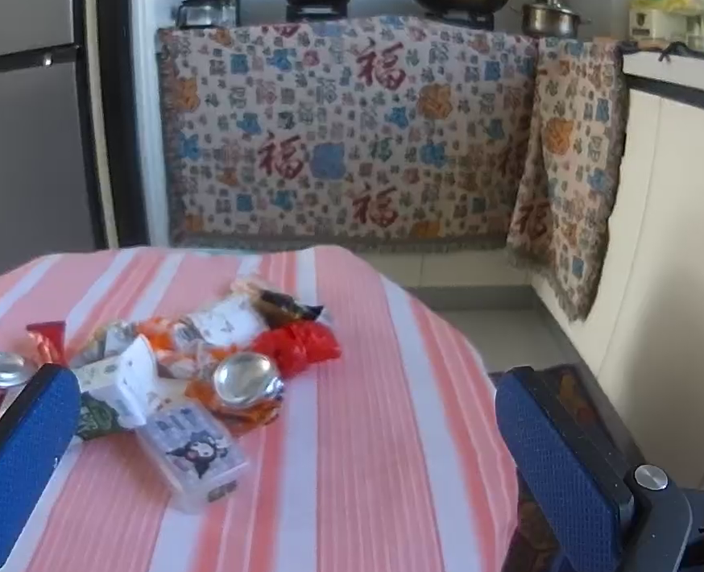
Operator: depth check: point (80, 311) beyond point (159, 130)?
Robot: Nope
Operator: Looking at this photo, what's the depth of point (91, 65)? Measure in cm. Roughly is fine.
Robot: 95
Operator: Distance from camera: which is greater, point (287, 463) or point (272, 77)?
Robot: point (272, 77)
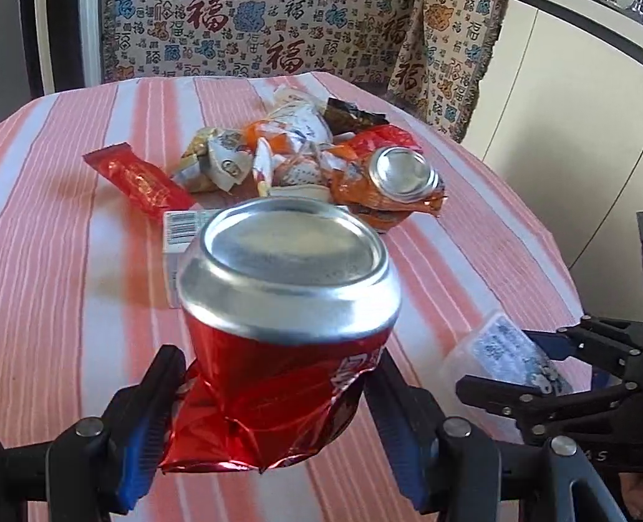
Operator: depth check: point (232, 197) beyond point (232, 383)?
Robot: Yep
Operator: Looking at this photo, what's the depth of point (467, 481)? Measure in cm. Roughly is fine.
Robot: 6
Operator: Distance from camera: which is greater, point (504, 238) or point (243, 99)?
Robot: point (243, 99)
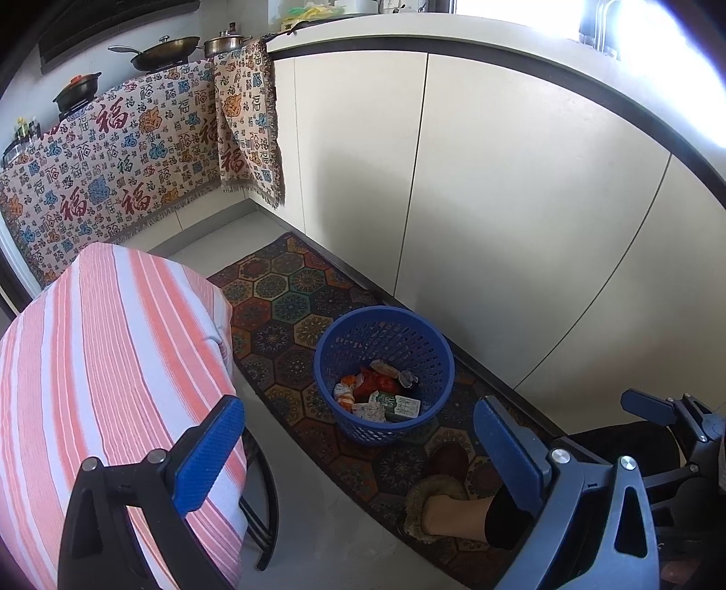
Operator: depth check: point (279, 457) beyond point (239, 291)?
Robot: Nope
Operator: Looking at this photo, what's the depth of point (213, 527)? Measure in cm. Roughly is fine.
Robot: 14
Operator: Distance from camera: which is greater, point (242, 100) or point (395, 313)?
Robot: point (242, 100)
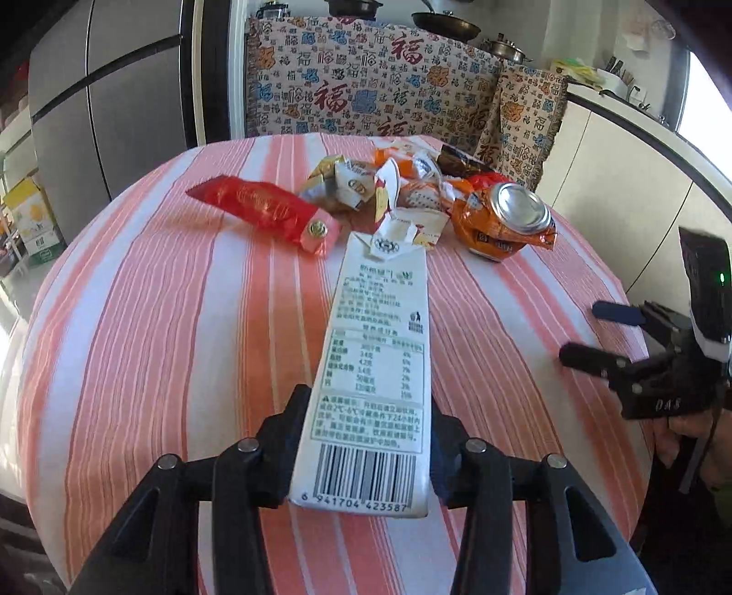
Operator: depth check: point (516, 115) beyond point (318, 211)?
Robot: Yep
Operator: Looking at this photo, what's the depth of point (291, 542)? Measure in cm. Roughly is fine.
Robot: 8
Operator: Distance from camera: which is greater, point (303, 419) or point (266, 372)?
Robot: point (266, 372)
